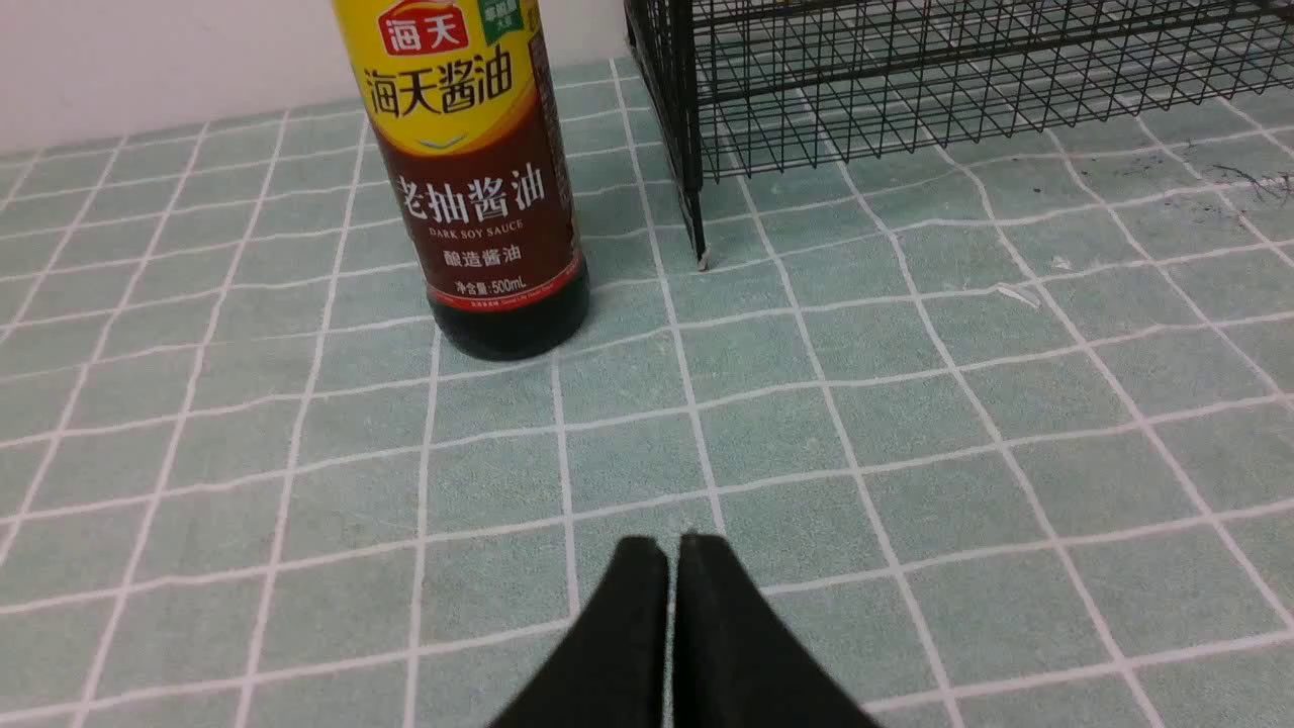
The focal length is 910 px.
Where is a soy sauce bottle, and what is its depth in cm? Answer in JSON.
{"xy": [475, 201], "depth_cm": 29.4}
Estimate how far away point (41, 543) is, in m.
0.296
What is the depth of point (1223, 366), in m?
0.314
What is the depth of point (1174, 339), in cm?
32.5
